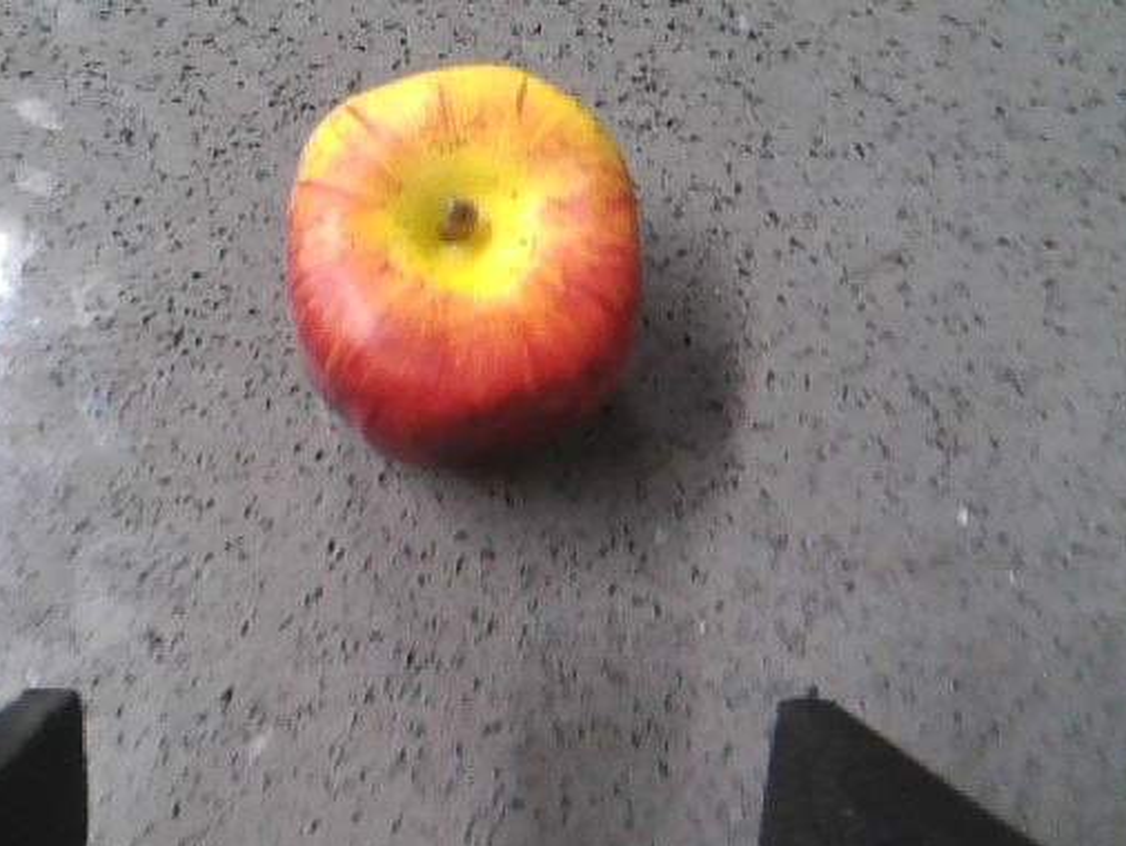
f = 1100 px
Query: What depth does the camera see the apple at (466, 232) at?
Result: approximately 0.192 m
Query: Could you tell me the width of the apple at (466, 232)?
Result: approximately 0.062 m
